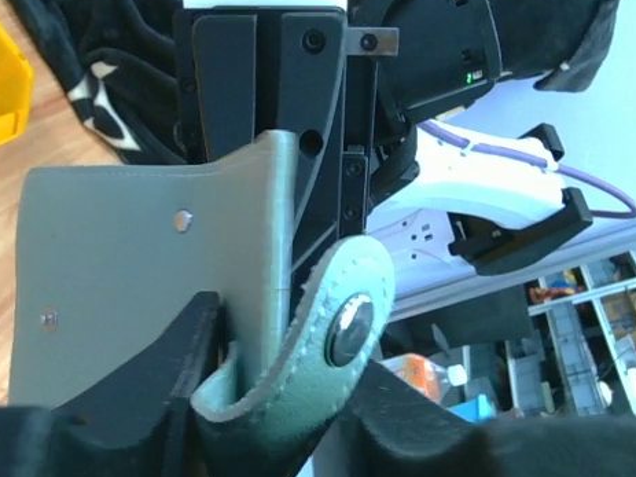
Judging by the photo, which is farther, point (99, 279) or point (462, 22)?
point (462, 22)

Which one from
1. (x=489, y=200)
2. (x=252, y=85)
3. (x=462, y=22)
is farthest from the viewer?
(x=489, y=200)

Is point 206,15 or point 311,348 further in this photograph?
point 206,15

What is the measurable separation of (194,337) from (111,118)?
2.046ft

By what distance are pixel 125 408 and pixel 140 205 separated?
0.091 meters

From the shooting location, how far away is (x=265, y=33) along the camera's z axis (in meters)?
0.192

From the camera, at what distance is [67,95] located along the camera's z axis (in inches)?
25.68

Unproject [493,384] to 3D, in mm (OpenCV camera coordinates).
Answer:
(1453, 1212, 5090)

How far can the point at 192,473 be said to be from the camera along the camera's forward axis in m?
0.088

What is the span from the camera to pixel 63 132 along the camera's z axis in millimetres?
631

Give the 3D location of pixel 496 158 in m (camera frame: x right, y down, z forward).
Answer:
(0.130, -0.059, 0.447)

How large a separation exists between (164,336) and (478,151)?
0.366 m

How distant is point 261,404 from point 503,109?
2.609 ft

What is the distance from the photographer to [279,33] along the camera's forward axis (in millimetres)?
190

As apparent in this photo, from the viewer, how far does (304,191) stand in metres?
0.181

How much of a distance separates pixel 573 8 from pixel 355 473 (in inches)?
25.88

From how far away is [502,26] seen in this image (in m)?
0.620

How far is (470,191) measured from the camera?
0.433m

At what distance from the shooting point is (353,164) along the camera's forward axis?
22.3cm

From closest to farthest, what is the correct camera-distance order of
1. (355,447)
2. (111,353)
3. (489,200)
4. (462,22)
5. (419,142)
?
(355,447) < (111,353) < (462,22) < (419,142) < (489,200)

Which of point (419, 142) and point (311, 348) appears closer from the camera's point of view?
point (311, 348)

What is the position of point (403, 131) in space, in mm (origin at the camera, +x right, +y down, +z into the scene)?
(45, -58, 322)

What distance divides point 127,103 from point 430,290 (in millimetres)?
577
